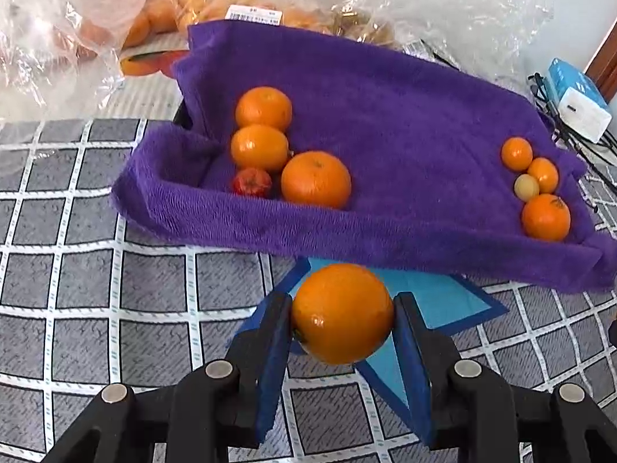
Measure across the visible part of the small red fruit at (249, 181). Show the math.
True span ≈ 2.3 cm
Edges: (233, 179), (272, 184)
Span in the image = √((272 − 233)² + (184 − 179)²) = 39 px
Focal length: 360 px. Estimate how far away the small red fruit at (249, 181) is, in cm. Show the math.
Distance = focal length × true span ÷ span in the image = 360 × 2.3 ÷ 39 = 21.2 cm
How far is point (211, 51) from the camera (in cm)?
23.9
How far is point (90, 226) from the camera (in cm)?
16.7
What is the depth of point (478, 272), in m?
0.220
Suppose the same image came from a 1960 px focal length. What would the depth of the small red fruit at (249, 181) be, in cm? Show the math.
Distance = focal length × true span ÷ span in the image = 1960 × 2.3 ÷ 39 = 115.6 cm
